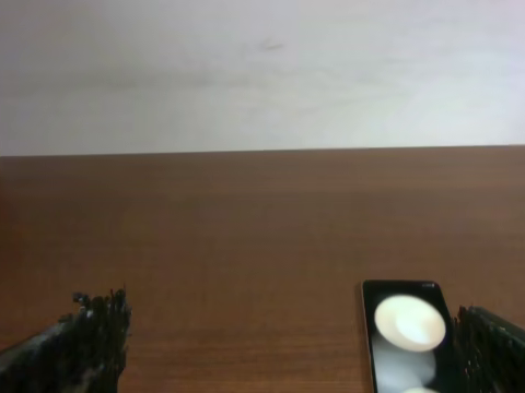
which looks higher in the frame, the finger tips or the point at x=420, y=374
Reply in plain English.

The finger tips are higher in the frame.

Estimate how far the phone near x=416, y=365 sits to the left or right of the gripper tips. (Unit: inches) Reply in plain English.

That's 3.5 inches right.

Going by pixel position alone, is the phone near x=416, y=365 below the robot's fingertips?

Yes.

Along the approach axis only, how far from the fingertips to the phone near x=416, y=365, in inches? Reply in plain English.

4.4 inches along the approach axis.

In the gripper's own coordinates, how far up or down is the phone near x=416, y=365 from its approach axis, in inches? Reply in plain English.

Offset is 6.2 inches down.

